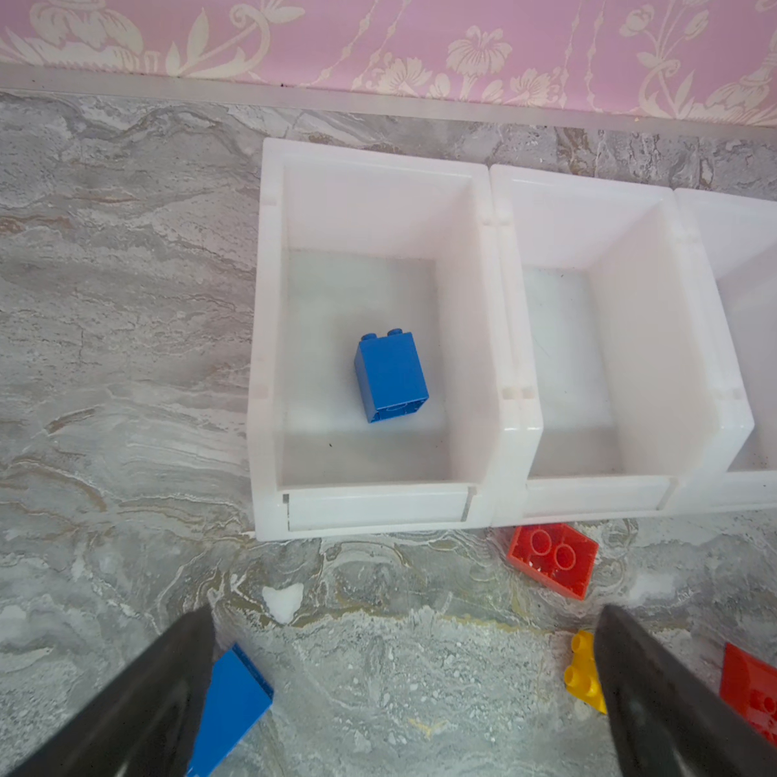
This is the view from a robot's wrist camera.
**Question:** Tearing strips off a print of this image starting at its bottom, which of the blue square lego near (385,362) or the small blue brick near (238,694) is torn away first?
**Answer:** the small blue brick

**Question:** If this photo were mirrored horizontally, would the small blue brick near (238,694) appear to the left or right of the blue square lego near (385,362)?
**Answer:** right

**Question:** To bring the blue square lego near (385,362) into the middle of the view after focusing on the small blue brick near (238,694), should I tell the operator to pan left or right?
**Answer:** right

